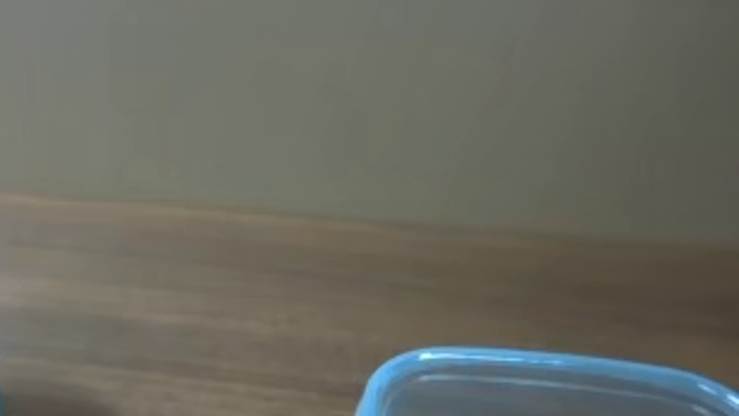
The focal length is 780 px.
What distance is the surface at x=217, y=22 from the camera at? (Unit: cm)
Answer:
56.5
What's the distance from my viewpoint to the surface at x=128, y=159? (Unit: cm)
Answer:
60.9
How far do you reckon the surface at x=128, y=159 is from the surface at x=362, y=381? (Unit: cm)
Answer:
29.0
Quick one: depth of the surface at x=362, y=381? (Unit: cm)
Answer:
43.3
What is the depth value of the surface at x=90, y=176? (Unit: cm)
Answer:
61.6
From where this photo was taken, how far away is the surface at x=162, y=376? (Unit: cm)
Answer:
41.9
